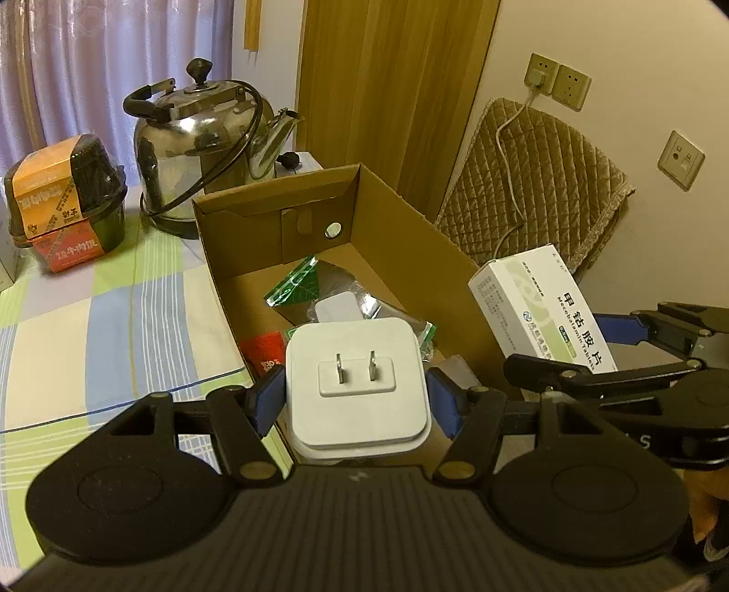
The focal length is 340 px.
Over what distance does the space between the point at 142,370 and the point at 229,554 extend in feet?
1.17

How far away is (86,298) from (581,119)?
3.152ft

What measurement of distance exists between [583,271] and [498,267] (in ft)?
2.13

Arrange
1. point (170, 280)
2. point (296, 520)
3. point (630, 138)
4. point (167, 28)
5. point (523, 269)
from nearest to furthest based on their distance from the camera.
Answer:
point (296, 520) < point (523, 269) < point (170, 280) < point (630, 138) < point (167, 28)

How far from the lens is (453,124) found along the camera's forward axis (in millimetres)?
829

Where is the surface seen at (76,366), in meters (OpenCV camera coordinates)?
(-0.335, 0.089, 0.294)

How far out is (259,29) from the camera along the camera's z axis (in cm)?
69.8

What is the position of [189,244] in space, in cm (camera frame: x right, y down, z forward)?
(-24.8, -6.8, 45.5)

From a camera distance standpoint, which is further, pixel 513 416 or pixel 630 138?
pixel 630 138

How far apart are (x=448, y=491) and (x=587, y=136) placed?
2.589 feet

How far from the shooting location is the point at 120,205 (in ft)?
1.30

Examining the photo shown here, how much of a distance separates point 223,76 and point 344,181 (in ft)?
3.78

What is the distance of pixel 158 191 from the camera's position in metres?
0.41

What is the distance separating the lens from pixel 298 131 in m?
0.65

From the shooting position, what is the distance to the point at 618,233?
1.866ft

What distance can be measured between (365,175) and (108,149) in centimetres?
137.6

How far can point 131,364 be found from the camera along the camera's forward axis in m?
0.32

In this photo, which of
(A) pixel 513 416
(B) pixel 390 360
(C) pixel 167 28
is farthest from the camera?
(C) pixel 167 28

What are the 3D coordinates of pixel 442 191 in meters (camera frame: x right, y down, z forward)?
(0.259, -0.309, 1.006)

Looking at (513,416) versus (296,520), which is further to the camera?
(513,416)

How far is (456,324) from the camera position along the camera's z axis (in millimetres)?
344

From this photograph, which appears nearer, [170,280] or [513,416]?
[513,416]

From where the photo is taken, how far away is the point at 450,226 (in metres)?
0.92
